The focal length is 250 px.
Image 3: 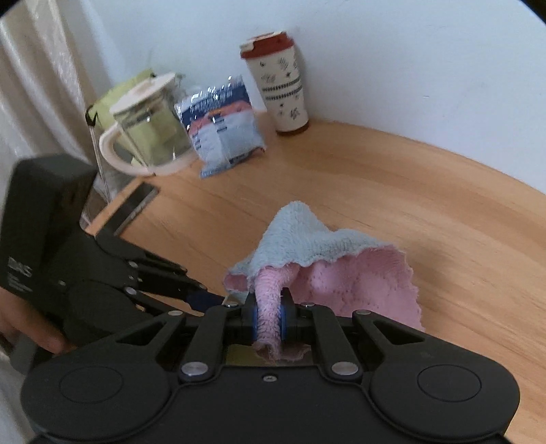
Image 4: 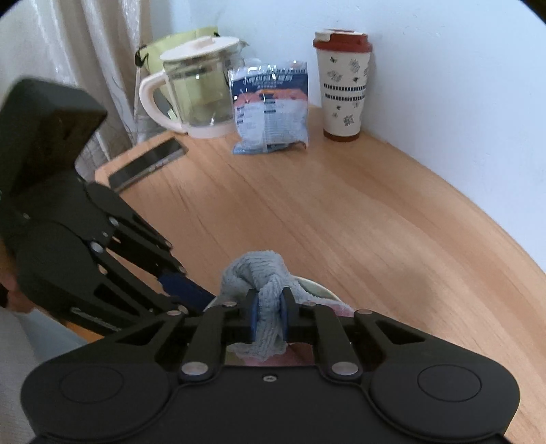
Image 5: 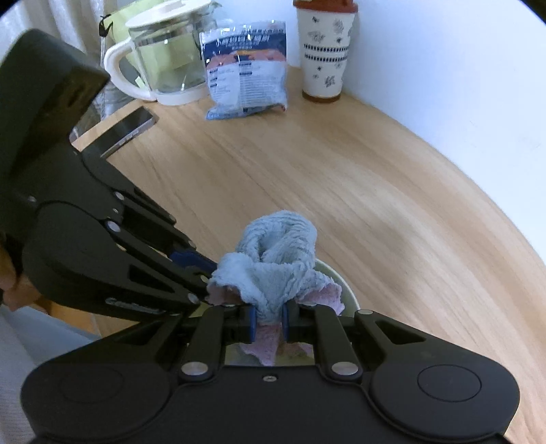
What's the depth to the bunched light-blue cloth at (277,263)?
0.127m.
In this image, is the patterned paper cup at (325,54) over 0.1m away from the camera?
Yes.
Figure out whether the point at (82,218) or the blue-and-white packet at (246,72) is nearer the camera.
The point at (82,218).
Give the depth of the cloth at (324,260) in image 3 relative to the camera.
0.127m.
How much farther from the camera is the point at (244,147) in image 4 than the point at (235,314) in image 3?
0.301m.
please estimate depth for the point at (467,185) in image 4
0.281m.
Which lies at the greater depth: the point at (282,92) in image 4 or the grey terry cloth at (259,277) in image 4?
The point at (282,92) in image 4.
